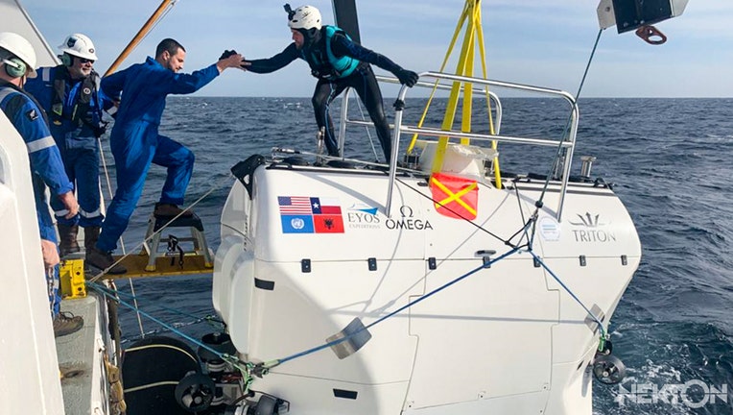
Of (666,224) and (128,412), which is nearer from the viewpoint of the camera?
(128,412)

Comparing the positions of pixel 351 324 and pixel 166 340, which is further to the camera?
pixel 166 340

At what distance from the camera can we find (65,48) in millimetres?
4719

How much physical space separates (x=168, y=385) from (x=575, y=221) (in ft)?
11.9

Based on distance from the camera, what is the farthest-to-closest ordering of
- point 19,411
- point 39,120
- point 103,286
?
point 103,286 → point 39,120 → point 19,411

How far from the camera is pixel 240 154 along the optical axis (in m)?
20.8

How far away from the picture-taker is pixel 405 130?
388 centimetres

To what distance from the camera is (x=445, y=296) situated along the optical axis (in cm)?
395

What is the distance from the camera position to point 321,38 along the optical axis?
477 cm

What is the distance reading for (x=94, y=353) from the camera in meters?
3.42

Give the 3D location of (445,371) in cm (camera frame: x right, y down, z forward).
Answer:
(57, 117, 400)

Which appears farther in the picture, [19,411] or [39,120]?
[39,120]

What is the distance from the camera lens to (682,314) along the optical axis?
8281 millimetres

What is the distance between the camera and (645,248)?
1108cm

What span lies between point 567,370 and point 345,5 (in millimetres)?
4384

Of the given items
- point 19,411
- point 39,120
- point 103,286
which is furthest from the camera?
point 103,286

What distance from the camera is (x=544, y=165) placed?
16484 mm

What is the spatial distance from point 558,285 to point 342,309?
1.76 m

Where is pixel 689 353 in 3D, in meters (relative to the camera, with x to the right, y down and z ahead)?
(4.19, 1.90, 7.24)

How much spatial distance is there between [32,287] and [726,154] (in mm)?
25652

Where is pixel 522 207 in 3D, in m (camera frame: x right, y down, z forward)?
(1.24, 0.00, 4.43)

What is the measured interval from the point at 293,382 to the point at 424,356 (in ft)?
3.06

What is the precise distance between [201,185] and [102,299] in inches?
447
